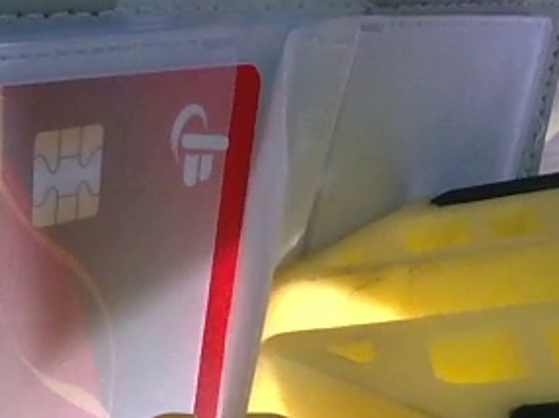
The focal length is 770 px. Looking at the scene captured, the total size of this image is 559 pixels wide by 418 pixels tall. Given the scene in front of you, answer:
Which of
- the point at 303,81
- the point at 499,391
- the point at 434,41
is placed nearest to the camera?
the point at 499,391

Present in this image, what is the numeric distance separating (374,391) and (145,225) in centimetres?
3.4

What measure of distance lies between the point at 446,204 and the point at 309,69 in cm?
3.9

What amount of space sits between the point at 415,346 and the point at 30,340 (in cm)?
4.6

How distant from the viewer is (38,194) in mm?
84

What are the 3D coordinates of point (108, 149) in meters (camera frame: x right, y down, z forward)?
(-0.020, -0.007, 0.089)

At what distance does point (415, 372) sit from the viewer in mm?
91

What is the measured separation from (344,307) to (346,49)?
0.038 m

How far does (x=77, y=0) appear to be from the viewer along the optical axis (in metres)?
0.083

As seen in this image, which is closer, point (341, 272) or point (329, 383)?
point (329, 383)

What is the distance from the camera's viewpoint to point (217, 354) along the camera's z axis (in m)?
0.115

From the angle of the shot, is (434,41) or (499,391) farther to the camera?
(434,41)

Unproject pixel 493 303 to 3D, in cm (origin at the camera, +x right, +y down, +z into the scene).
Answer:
(3.1, 1.4, 11.7)

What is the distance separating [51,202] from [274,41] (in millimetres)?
36

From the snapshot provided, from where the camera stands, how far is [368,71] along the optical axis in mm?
118

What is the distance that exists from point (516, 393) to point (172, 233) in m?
0.045

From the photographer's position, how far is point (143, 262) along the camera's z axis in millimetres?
99

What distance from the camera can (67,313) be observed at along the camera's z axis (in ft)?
0.307

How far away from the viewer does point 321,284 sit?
0.383 ft

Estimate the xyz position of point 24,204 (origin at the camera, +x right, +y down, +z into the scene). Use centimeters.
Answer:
(-2.9, -0.1, 8.4)

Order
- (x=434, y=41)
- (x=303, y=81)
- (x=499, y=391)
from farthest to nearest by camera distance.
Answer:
(x=434, y=41)
(x=303, y=81)
(x=499, y=391)

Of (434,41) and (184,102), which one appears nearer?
(184,102)

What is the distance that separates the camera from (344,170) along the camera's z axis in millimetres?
123
